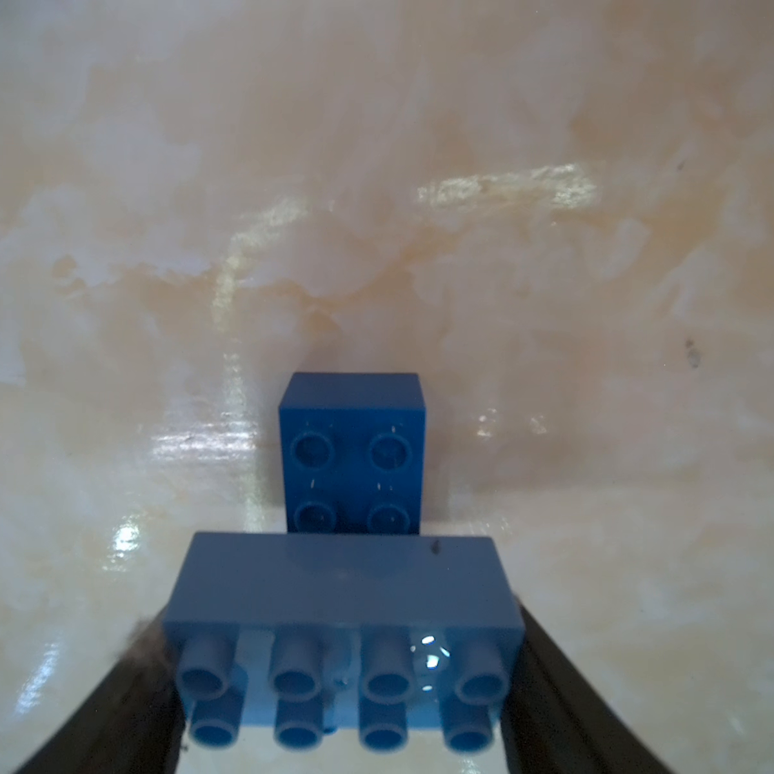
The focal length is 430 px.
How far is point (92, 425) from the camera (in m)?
0.122
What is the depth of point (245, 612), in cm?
7.4
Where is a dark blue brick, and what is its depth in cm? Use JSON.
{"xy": [351, 454], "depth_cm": 9.5}
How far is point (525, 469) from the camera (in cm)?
11.6
